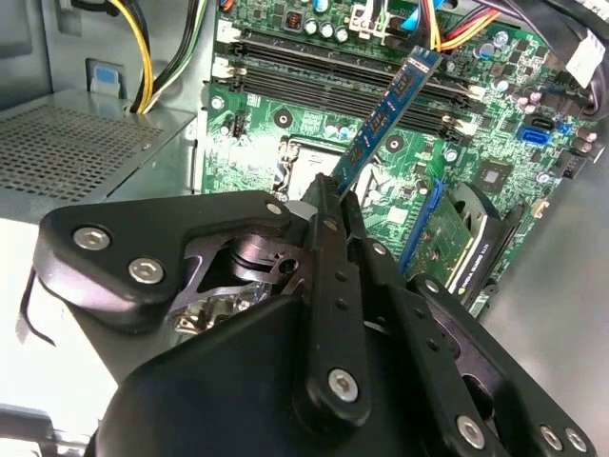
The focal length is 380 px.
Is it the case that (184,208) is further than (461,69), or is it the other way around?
(461,69)

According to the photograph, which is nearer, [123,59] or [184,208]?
[184,208]

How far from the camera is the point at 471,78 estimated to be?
225mm

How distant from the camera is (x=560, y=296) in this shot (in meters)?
0.24

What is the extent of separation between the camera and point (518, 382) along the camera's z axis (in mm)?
93

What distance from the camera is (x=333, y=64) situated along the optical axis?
0.716 ft

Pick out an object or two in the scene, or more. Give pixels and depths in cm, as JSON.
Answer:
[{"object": "long black slot rails", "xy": [324, 72], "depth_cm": 22.4}]

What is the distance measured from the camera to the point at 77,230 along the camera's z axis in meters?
0.07

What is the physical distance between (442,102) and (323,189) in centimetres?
12.3

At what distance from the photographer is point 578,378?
21.9cm

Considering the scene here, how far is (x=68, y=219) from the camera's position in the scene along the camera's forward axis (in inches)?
2.93

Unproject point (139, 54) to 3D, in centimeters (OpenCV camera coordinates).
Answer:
(-10.5, -11.0, 24.0)

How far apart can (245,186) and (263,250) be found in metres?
0.17

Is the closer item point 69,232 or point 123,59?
point 69,232

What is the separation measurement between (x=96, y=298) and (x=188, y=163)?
0.700 ft

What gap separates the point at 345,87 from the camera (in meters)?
0.23

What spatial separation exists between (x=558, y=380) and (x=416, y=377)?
0.22m

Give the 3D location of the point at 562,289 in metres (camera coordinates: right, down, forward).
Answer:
(0.169, 0.042, 0.243)
